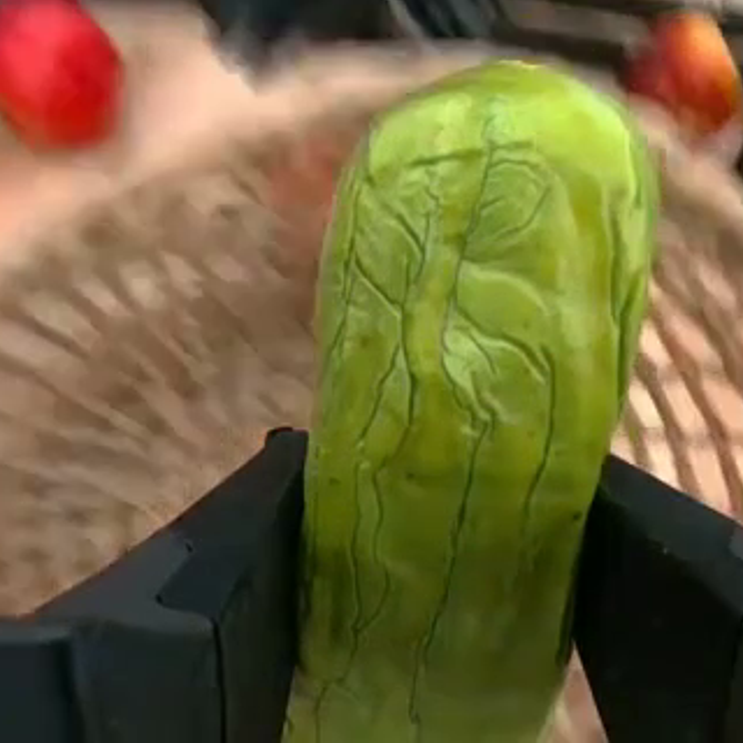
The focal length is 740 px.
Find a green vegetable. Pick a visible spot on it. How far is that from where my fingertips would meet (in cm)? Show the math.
Where the fingertips would meet: pixel (432, 458), depth ~ 10.9 cm
Green vegetable: pixel (495, 210), depth ~ 7.6 cm
Forward = object depth - fingertip depth = 7.6 - 10.9 = -3.3 cm
Right of the fingertips ~ 0.3 cm
Down from the fingertips ~ -3.1 cm
Total distance = sqrt(forward**2 + right**2 + down**2) = sqrt((-3.3)**2 + 0.3**2 + (-3.1)**2) = 4.5 cm
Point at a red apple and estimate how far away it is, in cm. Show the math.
Pixel: (681, 73)
Opposite edges: (668, 113), (721, 31)
Span in pixels = sqrt((721 - 668)**2 + (113 - 31)**2) = 98 px
Physical span ~ 5.9 cm
Distance = focal length * physical span / span in pixels = 740 * 5.9 / 98 = 44.6 cm
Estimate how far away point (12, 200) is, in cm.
42.2
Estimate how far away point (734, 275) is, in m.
0.20
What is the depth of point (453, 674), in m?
0.09
